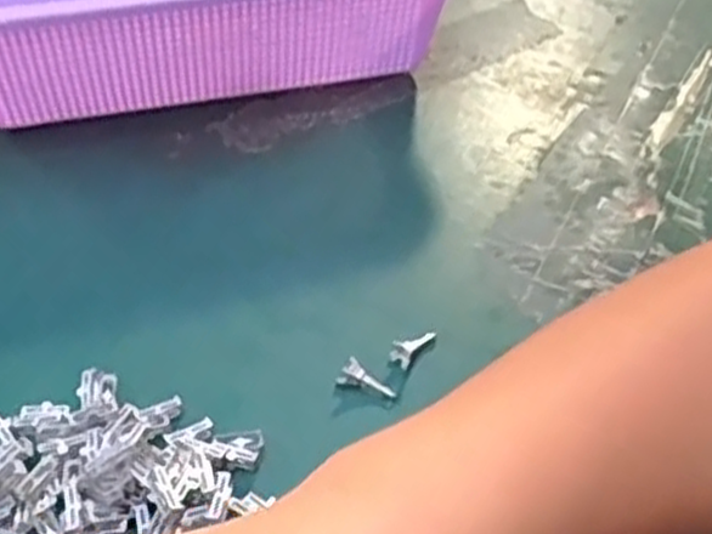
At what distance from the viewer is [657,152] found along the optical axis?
0.425m

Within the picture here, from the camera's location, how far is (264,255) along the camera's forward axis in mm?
370

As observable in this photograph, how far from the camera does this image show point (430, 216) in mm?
390

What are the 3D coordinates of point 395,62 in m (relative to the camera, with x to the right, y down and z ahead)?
(0.019, -0.099, 0.453)

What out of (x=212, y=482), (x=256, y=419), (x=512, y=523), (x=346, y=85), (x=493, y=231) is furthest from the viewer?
(x=346, y=85)

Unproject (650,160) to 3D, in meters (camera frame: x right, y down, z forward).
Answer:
(0.132, -0.047, 0.420)

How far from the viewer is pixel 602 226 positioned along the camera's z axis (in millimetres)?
389

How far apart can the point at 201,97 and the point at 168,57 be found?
3.2 cm

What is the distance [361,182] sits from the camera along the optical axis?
40.5 centimetres

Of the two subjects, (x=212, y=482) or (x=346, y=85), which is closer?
(x=212, y=482)

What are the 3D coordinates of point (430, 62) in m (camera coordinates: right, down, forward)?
(0.038, -0.104, 0.477)

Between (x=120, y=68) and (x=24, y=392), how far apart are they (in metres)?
0.162

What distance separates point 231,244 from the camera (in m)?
0.375

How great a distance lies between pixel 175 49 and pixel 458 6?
7.18 inches

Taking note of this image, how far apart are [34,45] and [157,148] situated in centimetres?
6.9

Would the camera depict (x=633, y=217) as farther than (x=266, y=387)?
Yes

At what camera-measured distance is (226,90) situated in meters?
0.442

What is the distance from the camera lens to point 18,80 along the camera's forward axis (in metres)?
0.400

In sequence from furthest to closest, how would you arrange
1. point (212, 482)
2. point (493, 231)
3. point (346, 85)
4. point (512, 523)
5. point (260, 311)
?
point (346, 85) > point (493, 231) > point (260, 311) > point (212, 482) > point (512, 523)

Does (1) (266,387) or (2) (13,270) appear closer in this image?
(1) (266,387)

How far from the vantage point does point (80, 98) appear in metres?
0.420

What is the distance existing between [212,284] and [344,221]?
6.4 cm

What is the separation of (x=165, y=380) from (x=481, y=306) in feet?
0.403
